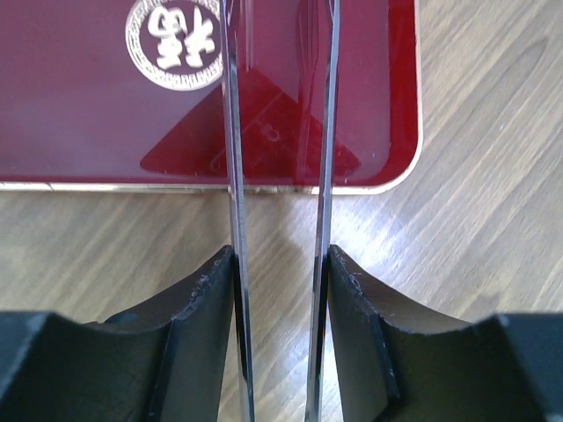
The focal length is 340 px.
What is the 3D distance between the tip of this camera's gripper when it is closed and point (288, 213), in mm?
37

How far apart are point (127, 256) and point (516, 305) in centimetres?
21.5

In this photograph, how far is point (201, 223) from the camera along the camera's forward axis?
0.176m

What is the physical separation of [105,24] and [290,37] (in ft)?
0.312

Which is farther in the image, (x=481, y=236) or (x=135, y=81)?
(x=481, y=236)

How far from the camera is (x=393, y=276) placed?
0.611 ft

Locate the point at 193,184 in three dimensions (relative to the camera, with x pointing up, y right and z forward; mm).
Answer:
(14, -45, 173)

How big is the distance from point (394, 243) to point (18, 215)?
19.2cm

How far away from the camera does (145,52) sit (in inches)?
6.86

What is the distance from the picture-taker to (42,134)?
0.548 feet

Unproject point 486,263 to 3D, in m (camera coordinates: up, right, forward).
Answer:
(-0.029, 0.116, 0.193)

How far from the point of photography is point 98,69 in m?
0.171

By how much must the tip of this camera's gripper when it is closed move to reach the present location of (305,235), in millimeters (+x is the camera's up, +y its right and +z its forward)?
(6, 14, 32)

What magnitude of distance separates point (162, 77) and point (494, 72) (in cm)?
18.9

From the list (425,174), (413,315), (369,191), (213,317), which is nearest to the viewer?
(413,315)

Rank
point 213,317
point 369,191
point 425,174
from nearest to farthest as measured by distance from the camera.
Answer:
point 213,317, point 369,191, point 425,174

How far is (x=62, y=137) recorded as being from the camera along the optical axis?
168mm

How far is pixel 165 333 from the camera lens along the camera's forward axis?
2.49 inches

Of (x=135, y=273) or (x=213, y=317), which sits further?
(x=135, y=273)

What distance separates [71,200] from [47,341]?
0.509 feet

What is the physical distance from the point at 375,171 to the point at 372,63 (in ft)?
0.197

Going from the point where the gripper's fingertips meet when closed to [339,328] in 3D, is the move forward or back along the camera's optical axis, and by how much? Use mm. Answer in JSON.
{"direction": "back", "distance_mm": 36}

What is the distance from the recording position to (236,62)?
0.181 meters

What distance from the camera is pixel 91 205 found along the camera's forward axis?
0.170 metres

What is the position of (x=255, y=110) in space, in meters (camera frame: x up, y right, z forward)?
(0.054, -0.014, 0.181)

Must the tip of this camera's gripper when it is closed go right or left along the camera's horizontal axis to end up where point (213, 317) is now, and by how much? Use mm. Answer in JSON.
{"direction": "left", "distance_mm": 19}
